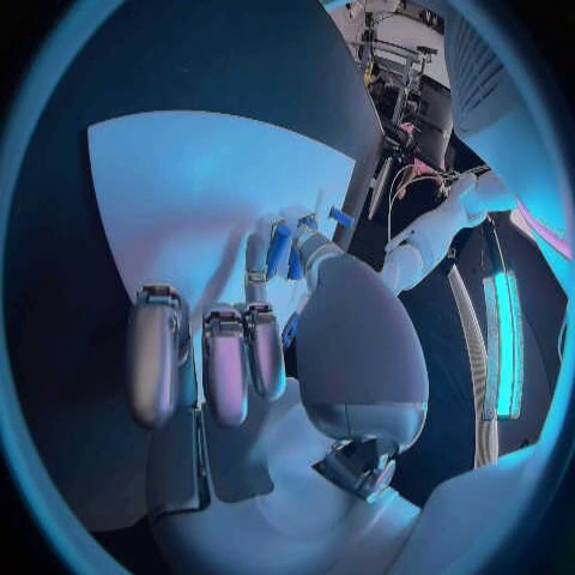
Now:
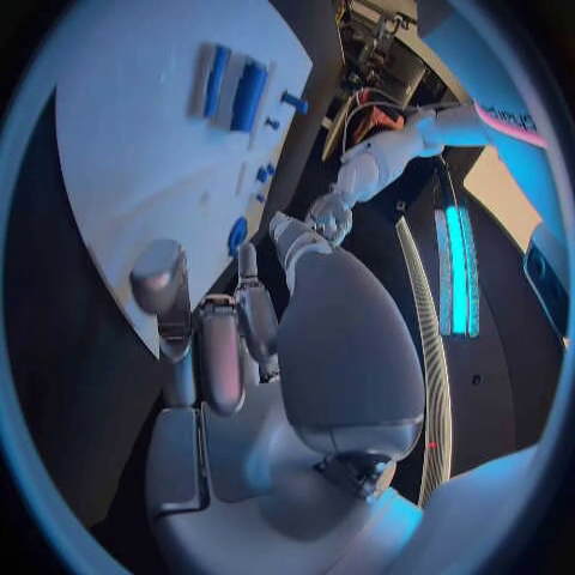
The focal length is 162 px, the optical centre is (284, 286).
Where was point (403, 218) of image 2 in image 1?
[454, 266]
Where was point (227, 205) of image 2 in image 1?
[282, 313]
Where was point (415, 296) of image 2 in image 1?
[469, 352]
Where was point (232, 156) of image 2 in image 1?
[288, 281]
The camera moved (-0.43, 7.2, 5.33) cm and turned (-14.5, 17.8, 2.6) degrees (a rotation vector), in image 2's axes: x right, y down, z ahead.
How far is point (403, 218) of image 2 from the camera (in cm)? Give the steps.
Match in image 1: (454, 266)
Lens distortion: too large to triangulate
Depth by eye ≈ 267.0 cm
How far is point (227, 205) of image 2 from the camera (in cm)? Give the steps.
Match in image 1: (282, 313)
Lens distortion: too large to triangulate
Depth by eye ≈ 23.9 cm
